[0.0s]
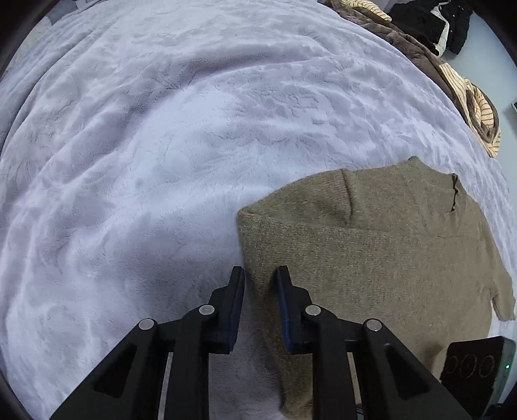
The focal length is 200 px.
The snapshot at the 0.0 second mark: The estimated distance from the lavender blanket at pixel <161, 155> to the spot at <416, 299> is 10.2 in.
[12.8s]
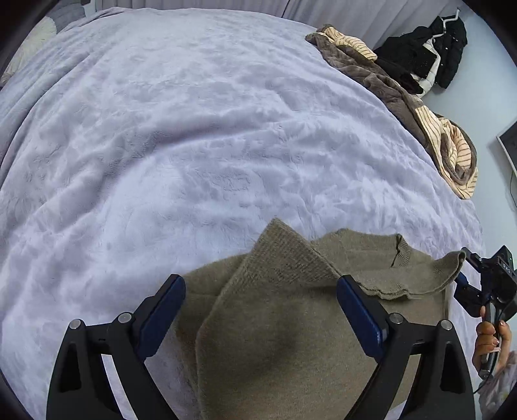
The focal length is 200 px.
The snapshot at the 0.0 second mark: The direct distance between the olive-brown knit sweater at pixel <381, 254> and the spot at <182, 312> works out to 5.8 in.
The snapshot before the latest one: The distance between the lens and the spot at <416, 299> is 5.3 in.
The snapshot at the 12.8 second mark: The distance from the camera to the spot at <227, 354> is 5.4 in.
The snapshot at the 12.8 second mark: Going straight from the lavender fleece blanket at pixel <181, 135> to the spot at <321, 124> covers 7.7 in.
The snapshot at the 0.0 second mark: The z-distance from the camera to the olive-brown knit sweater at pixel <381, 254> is 5.2 in.
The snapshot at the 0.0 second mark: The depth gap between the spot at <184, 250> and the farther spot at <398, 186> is 1.1 in.
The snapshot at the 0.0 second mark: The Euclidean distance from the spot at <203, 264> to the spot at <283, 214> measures 2.3 in.
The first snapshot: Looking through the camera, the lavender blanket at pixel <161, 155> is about 5.5 in away.
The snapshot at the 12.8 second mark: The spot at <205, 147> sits 8.6 in from the camera.
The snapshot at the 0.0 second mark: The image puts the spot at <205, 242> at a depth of 4.8 in.
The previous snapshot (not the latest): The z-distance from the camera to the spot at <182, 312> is 4.4 in.
